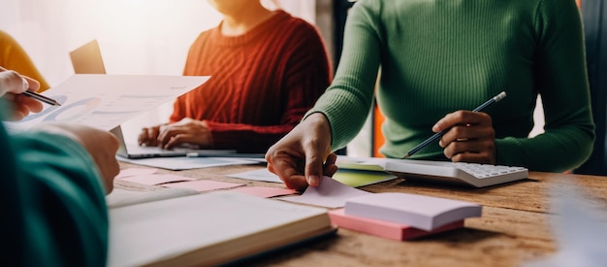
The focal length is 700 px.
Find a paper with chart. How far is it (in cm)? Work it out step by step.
Pixel: (108, 99)
Edges: (5, 124), (207, 78)
Size in the image = √((207 − 5)² + (124 − 78)²) = 207 px
Actual size ≈ 27.2 cm
Depth = focal length × actual size / size in the image = 700 × 27.2 / 207 = 92.0 cm
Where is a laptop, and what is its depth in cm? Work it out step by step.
Pixel: (163, 152)
Edges: (118, 146), (233, 155)
Size in the image = √((233 − 118)² + (155 − 146)²) = 115 px
Actual size ≈ 18.6 cm
Depth = focal length × actual size / size in the image = 700 × 18.6 / 115 = 113.2 cm
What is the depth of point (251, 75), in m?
1.49
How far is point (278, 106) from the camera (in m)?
1.46
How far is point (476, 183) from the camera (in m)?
0.79
